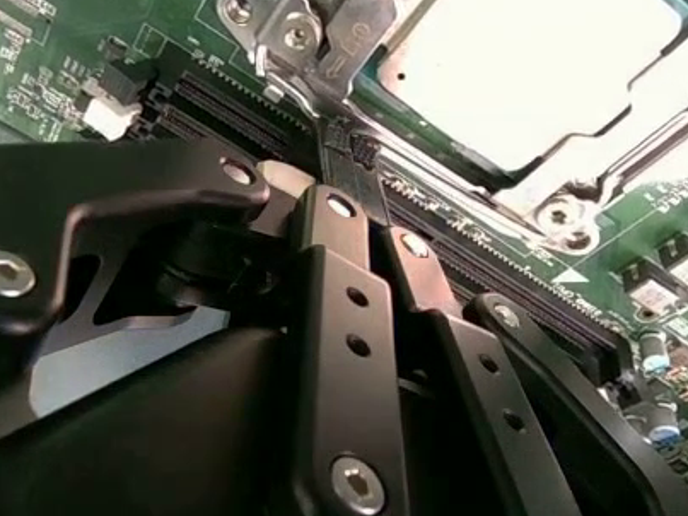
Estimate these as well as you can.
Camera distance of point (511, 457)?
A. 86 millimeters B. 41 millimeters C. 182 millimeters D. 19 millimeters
A.

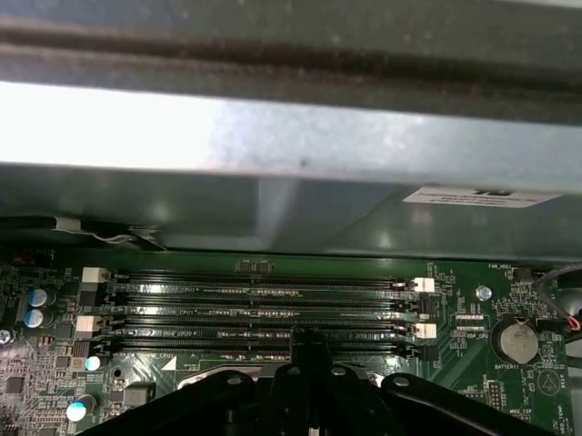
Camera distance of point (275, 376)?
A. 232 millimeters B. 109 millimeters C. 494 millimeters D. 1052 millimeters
B.

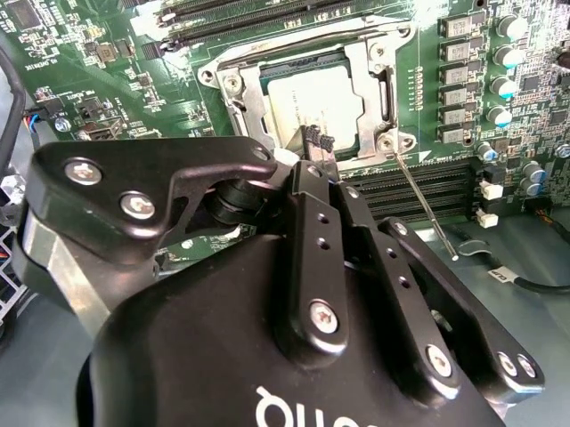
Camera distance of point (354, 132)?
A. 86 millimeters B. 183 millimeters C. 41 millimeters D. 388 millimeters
B.

